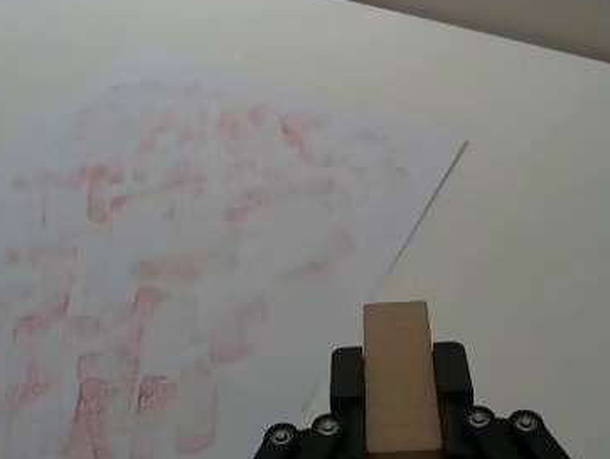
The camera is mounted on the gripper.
Operator: Point 152,44 is how far from the camera?
Robot: about 411 mm
Operator: Point 194,213 is how far from the camera?
Robot: about 292 mm
Operator: Point 81,237 is how far from the camera?
Robot: about 281 mm
Operator: Point 250,127 is how far from the camera?
Robot: about 342 mm
